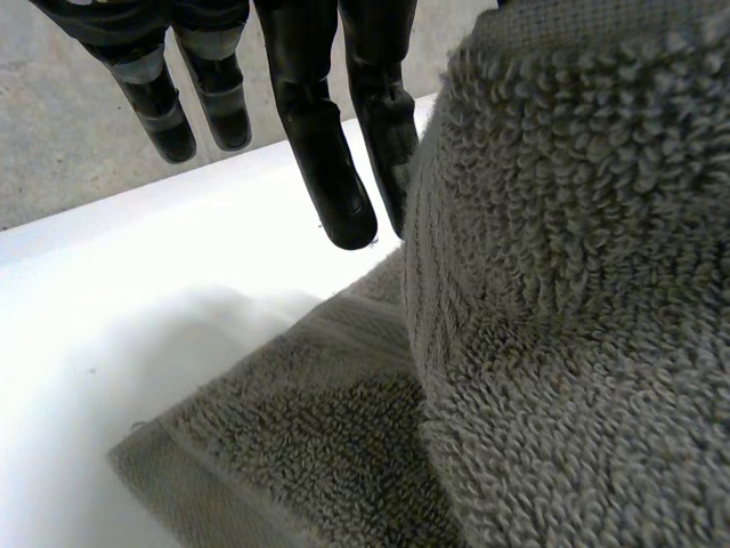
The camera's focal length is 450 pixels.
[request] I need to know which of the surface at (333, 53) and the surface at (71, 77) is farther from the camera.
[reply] the surface at (333, 53)
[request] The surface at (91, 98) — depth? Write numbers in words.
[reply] forty-eight centimetres
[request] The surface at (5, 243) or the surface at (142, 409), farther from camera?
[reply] the surface at (5, 243)
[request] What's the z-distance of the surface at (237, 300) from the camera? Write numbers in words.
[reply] twenty-nine centimetres
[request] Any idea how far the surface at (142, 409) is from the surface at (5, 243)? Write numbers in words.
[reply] thirty-two centimetres
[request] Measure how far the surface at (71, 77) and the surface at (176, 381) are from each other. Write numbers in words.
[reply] forty-one centimetres
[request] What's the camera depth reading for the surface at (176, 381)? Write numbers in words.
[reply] twenty-three centimetres
